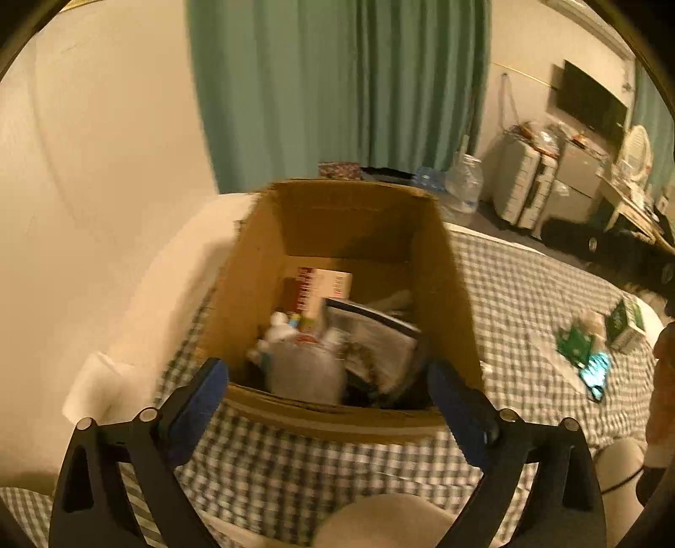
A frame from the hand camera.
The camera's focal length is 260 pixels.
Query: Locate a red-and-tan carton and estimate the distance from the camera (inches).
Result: (322,284), 13.8 inches
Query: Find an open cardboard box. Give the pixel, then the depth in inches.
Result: (451,294), 9.3 inches
